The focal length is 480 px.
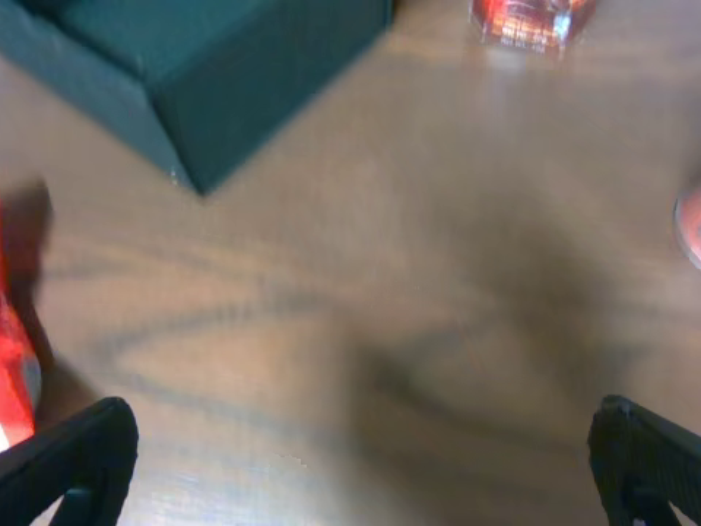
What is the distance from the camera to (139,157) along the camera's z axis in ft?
0.912

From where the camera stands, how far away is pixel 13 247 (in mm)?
253

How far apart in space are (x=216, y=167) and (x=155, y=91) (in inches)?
2.51

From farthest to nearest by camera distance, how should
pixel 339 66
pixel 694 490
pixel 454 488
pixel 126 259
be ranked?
pixel 339 66 → pixel 126 259 → pixel 454 488 → pixel 694 490

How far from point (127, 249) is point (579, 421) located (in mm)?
236

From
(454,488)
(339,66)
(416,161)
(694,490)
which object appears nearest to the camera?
(694,490)

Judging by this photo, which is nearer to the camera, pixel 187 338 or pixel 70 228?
pixel 187 338

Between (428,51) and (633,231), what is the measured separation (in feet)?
0.561

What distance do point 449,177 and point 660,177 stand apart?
0.121 meters

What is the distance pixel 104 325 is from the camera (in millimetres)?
232

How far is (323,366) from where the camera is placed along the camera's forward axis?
0.727 ft

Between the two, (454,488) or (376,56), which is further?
(376,56)

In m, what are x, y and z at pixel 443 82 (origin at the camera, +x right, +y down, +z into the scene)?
(0.059, -0.115, 0.301)

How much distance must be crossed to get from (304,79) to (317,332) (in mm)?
149

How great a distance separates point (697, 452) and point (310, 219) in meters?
0.209

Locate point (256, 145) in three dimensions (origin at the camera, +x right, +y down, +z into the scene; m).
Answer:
(-0.055, -0.068, 0.275)

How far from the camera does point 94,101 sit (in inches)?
9.82

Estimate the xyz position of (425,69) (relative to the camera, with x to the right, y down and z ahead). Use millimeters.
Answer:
(49, -126, 307)

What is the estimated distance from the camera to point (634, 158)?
271 millimetres

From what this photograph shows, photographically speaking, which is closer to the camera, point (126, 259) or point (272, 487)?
point (272, 487)

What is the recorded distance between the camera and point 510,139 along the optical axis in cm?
27.9

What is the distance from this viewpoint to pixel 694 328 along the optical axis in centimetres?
22.5

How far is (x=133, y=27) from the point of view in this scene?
32.4cm
